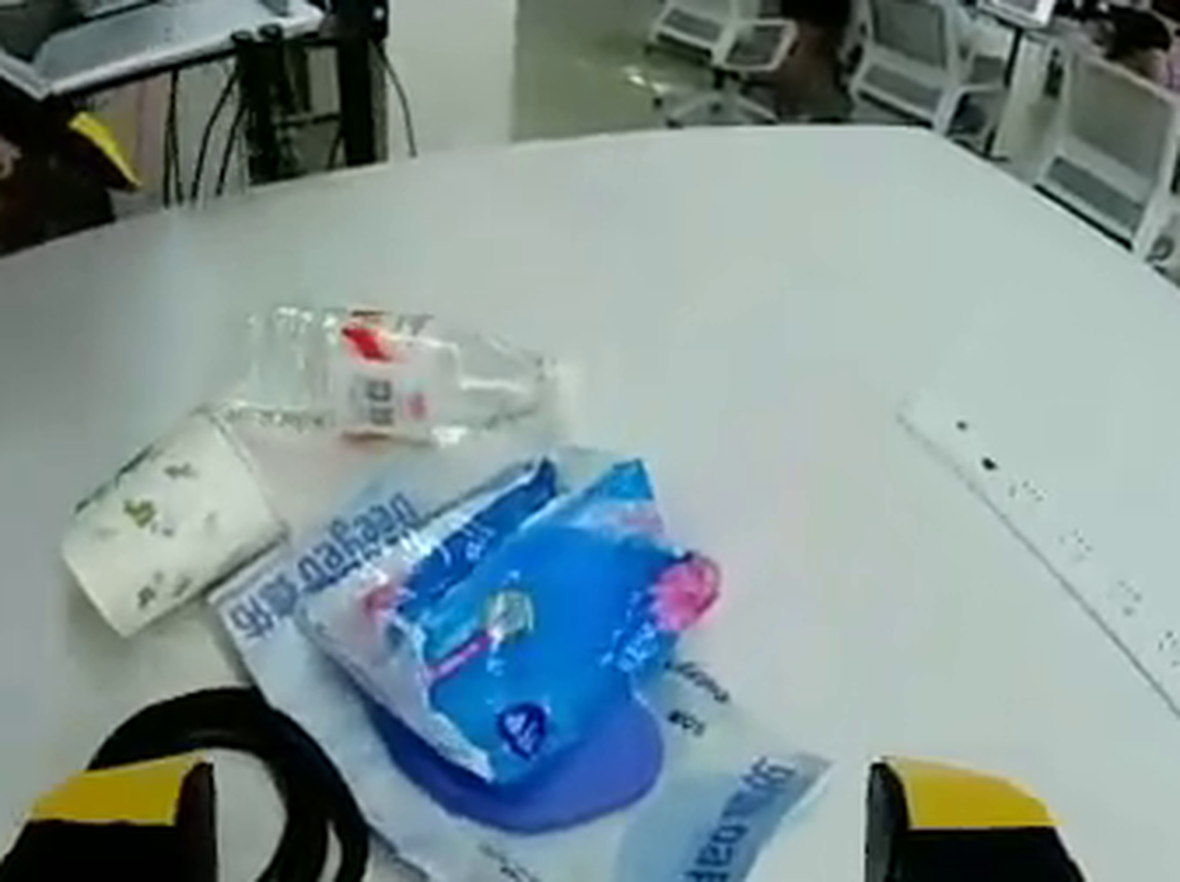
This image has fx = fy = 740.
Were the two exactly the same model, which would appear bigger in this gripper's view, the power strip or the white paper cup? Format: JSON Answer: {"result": "the white paper cup"}
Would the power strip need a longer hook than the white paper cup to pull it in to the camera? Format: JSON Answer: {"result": "yes"}
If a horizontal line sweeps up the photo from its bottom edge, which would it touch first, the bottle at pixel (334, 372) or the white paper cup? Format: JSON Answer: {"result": "the white paper cup"}
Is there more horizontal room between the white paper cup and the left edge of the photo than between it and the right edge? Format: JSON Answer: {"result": "no"}
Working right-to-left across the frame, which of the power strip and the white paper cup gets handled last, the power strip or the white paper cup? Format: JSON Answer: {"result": "the white paper cup"}
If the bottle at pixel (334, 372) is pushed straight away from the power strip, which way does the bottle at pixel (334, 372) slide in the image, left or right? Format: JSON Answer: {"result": "left"}
